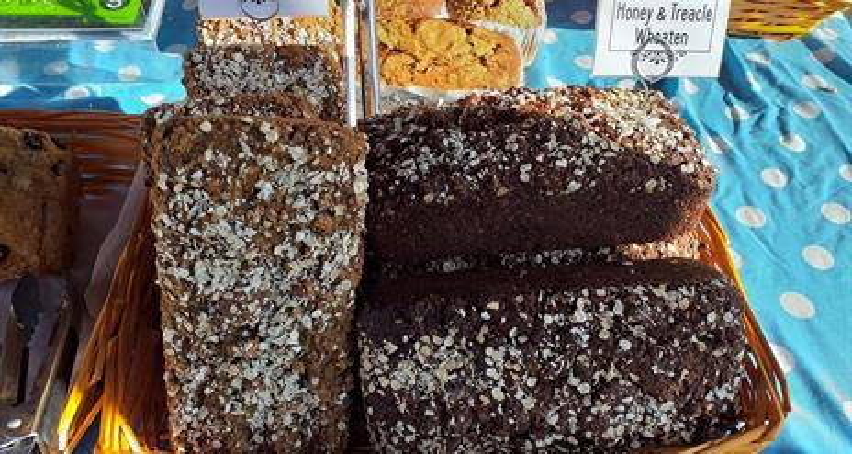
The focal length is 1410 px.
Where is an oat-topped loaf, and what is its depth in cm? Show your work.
Pixel: (533, 173)
Endpoints: (371, 184), (706, 162)
Size in the image = √((706 − 371)² + (184 − 162)²) = 336 px
Actual size ≈ 20.5 cm
Distance = focal length × actual size / size in the image = 1410 × 20.5 / 336 = 86.0 cm
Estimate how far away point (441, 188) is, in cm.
84.4
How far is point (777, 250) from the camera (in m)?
1.057
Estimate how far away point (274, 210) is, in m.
0.752
